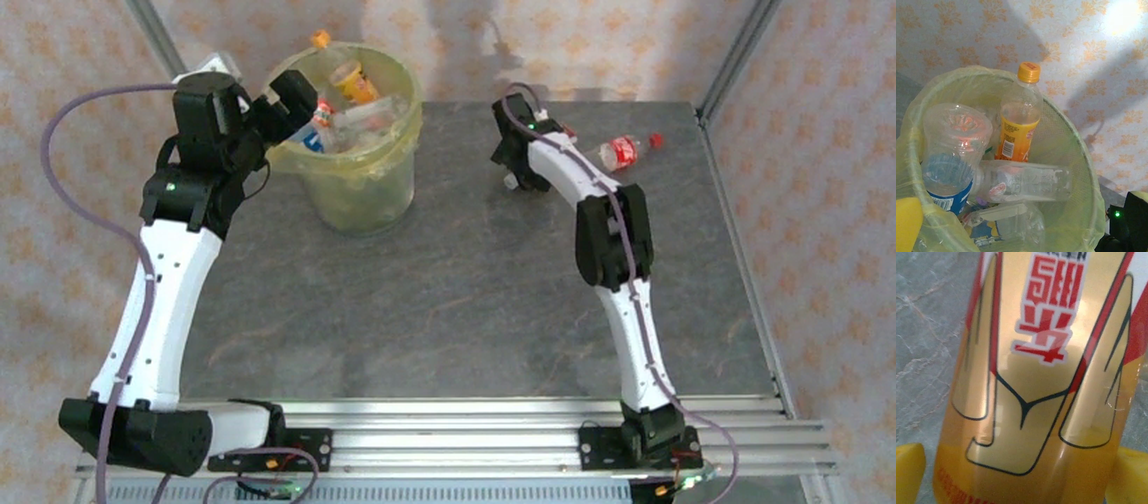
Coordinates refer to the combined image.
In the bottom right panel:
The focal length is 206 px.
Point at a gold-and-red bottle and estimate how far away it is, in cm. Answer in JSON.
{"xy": [1045, 384], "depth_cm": 5.6}
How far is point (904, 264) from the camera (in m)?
0.139
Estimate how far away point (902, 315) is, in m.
0.137
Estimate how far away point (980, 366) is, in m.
0.062
